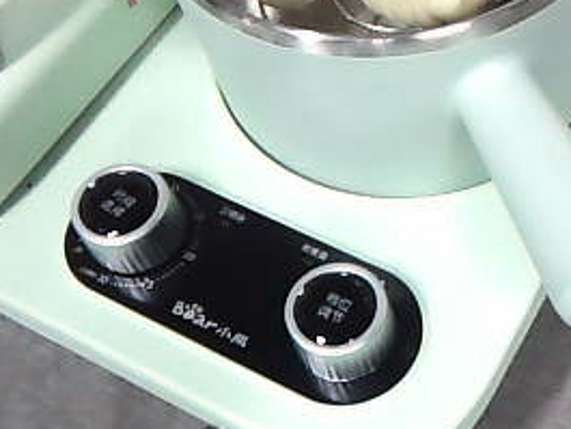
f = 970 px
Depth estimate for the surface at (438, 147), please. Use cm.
It's 31.4 centimeters away.
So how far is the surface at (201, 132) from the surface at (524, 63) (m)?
~0.133 meters
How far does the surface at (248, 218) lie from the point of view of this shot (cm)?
The camera is 34.9 centimeters from the surface at (248, 218).
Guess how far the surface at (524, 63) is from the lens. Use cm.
Roughly 29.0 centimeters from the viewpoint.
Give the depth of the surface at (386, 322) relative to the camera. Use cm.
Roughly 30.2 centimeters.
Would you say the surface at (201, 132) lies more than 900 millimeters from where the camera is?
no
